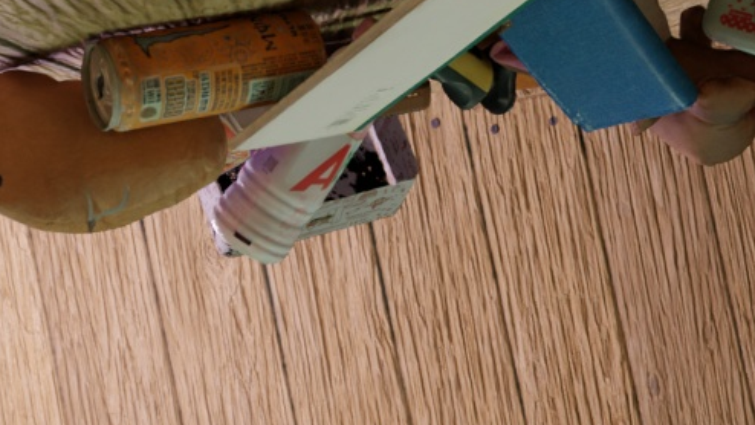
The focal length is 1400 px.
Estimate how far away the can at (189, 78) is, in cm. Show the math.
Opposite edges: (83, 89), (325, 48)
True span: about 15.2 cm
Span in the image = sqrt((325 - 83)^2 + (89 - 48)^2) = 245 px
Depth = focal length * true span / span in the image = 1400 * 15.2 / 245 = 86.9 cm
